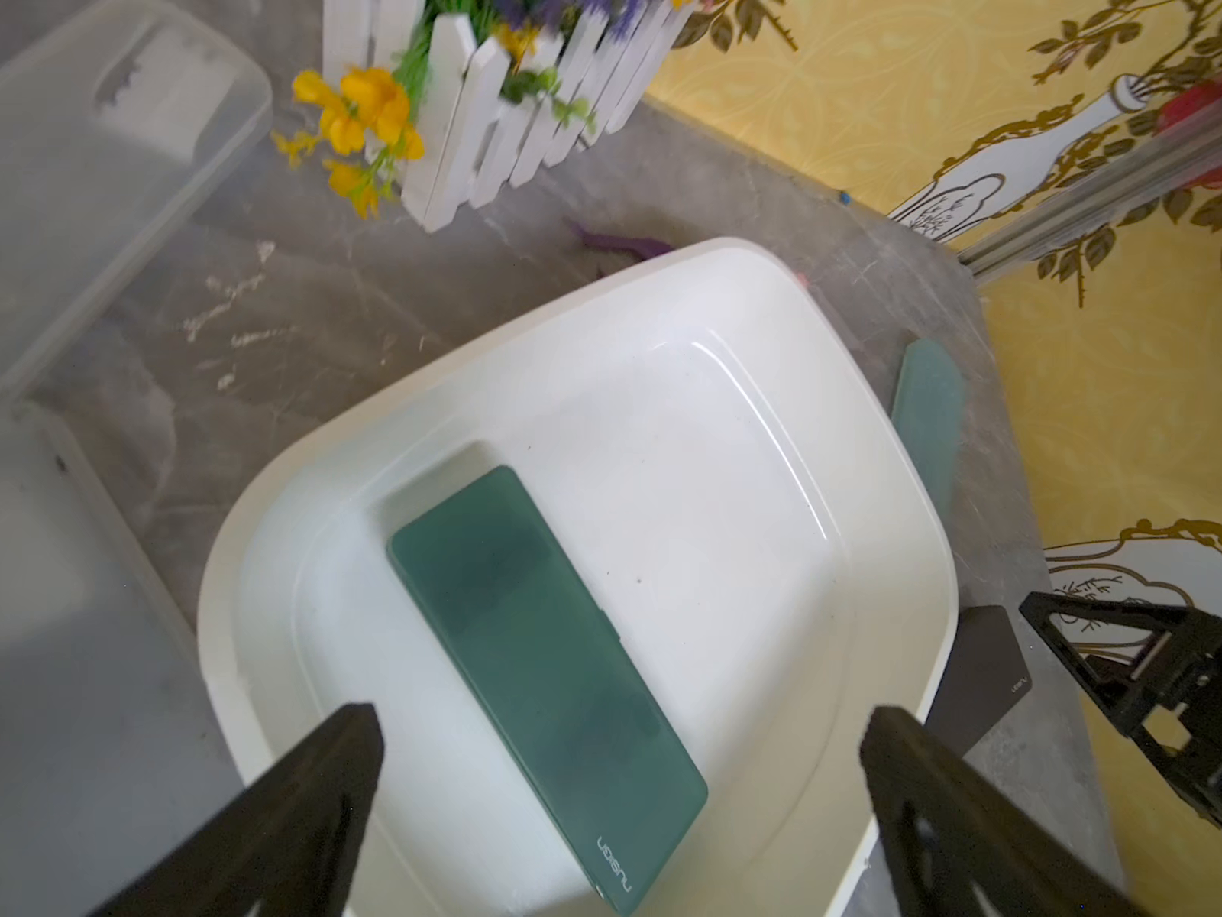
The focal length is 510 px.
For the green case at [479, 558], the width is 71 millimetres.
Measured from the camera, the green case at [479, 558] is 247 millimetres away.
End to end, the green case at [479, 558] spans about 196 millimetres.
